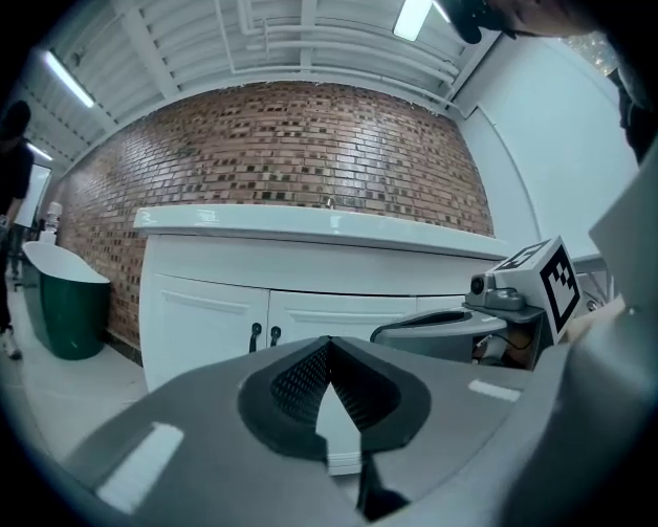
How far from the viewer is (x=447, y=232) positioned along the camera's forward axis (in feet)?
0.942

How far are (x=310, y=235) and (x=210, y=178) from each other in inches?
38.79

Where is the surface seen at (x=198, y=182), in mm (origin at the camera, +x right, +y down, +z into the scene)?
(-815, -502, 760)

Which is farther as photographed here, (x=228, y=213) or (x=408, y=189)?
(x=408, y=189)

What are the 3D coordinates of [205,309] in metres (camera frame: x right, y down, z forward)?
(-0.244, 0.092, 0.262)

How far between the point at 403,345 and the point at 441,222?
111.4 centimetres

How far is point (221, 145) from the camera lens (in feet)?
2.655

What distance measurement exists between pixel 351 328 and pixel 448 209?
1160 mm

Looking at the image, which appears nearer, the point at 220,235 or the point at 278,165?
the point at 220,235

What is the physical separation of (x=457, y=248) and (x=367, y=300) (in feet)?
0.754

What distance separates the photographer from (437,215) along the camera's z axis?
2.986 feet

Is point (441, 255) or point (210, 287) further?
point (441, 255)

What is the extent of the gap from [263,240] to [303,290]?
0.123 m

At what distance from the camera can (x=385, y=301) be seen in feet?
0.962

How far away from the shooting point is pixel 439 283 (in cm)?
31.1

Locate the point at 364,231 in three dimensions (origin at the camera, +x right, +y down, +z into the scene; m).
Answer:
(0.060, -0.056, 0.265)

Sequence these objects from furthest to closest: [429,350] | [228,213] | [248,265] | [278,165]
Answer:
[278,165]
[248,265]
[228,213]
[429,350]

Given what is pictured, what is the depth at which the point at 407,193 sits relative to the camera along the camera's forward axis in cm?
90.1

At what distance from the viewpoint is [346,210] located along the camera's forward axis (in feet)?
2.733

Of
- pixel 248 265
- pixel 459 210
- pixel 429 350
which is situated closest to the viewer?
pixel 429 350

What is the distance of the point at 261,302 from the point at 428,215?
105.7 cm

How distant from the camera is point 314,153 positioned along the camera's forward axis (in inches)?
34.05

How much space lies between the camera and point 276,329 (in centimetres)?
26.6
